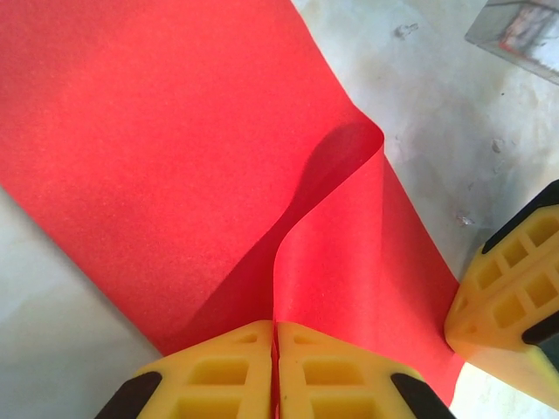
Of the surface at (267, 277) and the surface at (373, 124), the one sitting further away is the surface at (373, 124).
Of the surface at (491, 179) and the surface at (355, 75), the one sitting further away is the surface at (491, 179).
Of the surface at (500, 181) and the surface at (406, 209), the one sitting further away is the surface at (500, 181).
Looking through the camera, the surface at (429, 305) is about 13 centimeters away.
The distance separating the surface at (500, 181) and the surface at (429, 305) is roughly 8 centimeters.
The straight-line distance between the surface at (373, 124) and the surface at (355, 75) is 2 centimeters.
